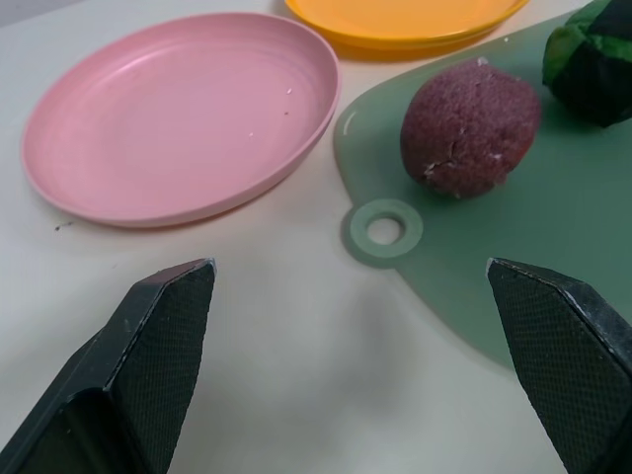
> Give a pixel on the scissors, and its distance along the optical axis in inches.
I'd need a view that shows the scissors, and this one doesn't.
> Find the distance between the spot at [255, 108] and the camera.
10.1 in
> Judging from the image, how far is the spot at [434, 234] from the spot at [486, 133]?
2.0 in
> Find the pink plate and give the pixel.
[178, 118]
